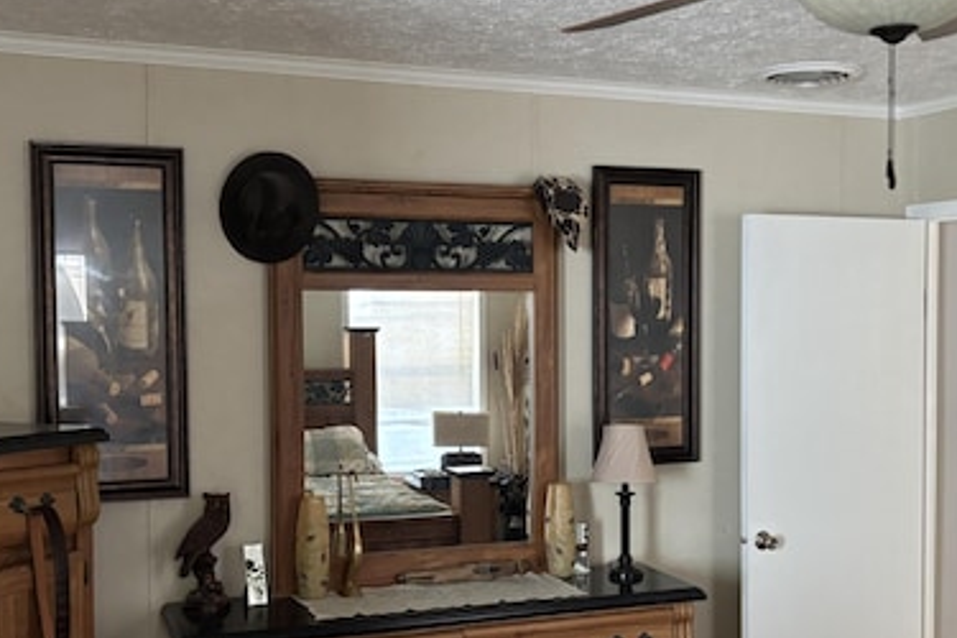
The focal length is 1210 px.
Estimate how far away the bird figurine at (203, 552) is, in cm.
350.2
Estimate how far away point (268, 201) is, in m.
3.609
